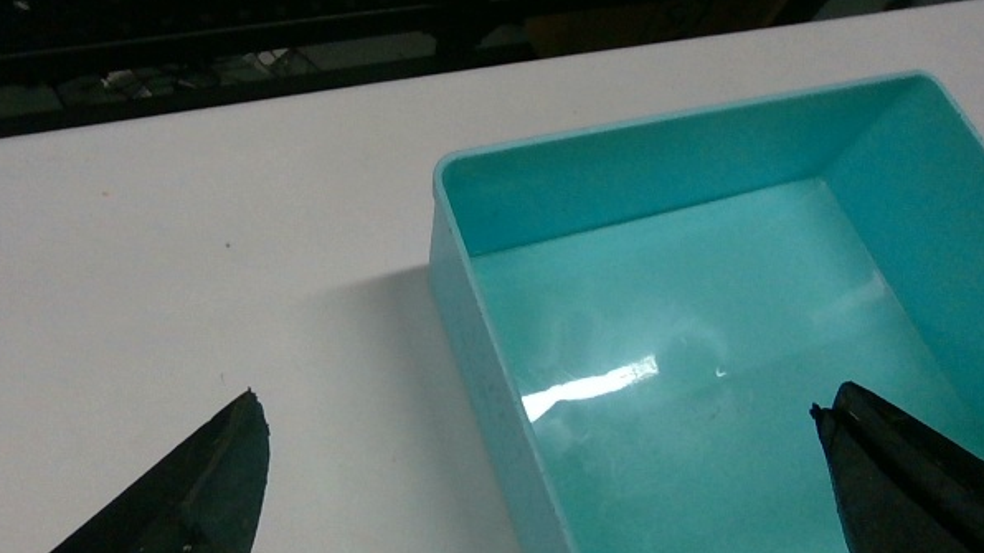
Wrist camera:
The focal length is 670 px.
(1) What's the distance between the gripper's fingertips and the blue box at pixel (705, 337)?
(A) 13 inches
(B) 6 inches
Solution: A
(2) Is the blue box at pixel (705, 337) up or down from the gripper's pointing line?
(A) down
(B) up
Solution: A
